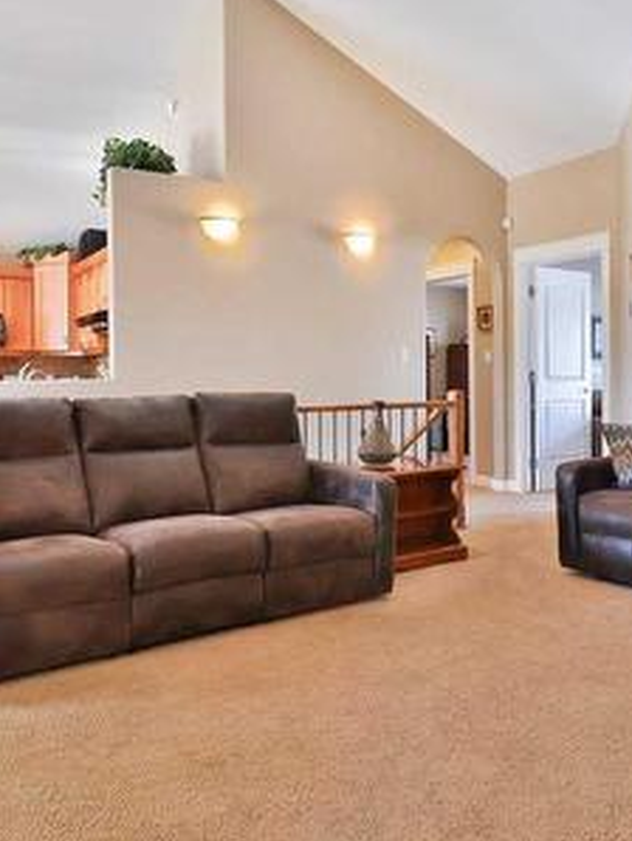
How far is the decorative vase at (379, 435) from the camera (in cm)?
436.3
